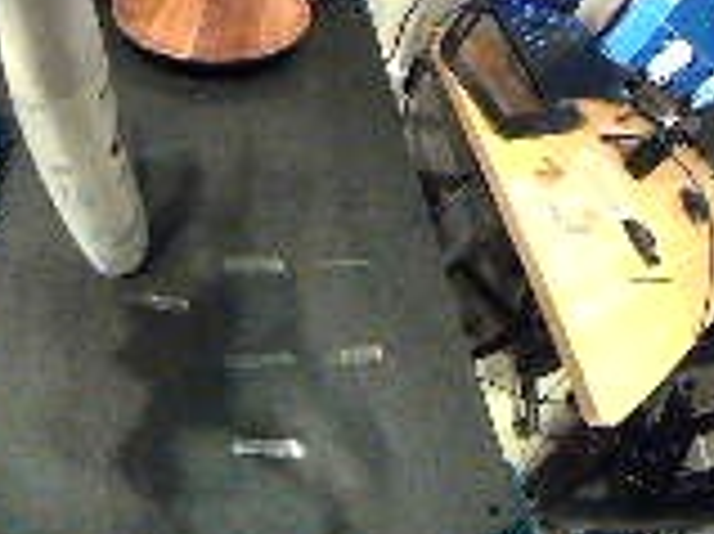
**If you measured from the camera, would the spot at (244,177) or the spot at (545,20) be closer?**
The spot at (244,177) is nearer the lens.

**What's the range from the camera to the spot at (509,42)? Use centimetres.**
Its depth is about 34.0cm.

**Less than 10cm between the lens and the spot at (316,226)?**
no

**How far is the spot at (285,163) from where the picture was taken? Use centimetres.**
Its depth is about 31.7cm.

